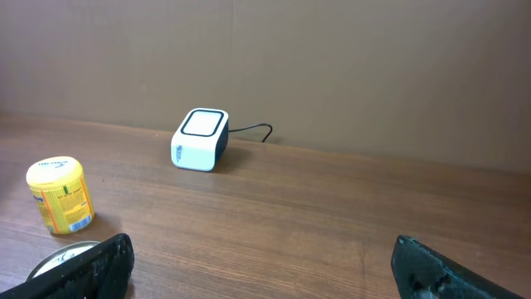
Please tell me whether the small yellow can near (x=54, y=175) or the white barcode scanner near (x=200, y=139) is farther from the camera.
white barcode scanner
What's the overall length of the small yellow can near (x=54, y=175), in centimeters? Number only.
10.2
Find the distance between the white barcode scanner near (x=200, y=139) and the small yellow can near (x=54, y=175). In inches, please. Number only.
9.1
